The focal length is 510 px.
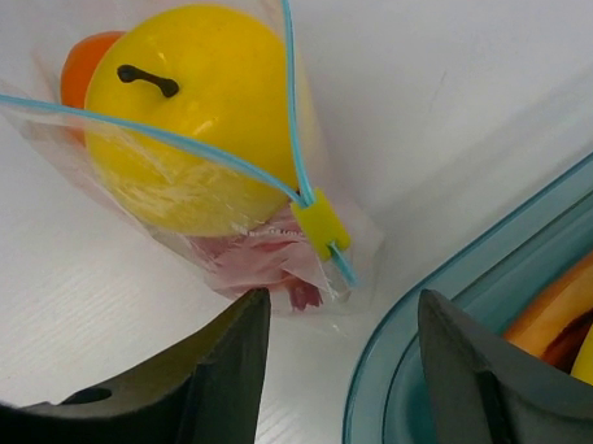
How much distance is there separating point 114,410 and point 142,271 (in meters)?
0.238

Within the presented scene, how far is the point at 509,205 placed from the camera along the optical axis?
0.290 metres

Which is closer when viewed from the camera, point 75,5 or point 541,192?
point 541,192

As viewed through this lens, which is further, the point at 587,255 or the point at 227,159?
the point at 587,255

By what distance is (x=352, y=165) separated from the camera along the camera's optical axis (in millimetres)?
302

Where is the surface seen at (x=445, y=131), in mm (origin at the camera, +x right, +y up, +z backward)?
(91, 55, -304)

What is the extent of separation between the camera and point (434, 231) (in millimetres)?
290

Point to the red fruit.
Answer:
[267,266]

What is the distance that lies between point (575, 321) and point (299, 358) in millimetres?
147

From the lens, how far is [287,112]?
0.546 feet

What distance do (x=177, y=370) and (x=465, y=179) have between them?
246mm

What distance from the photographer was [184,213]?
0.171m

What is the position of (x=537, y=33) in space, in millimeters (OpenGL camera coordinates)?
(155, 122, -315)

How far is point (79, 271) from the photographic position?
29.7cm

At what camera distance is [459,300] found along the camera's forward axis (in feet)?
0.658

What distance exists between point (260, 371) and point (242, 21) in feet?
0.375

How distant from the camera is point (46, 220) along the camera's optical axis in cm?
30.6
